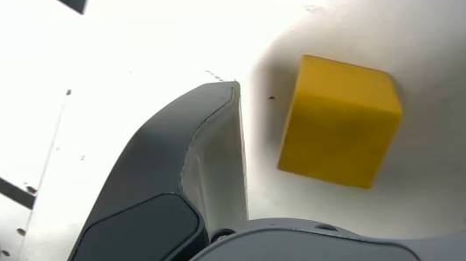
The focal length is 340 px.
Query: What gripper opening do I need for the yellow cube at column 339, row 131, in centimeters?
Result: 4.1cm
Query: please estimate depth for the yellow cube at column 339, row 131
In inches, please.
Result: 5.2in
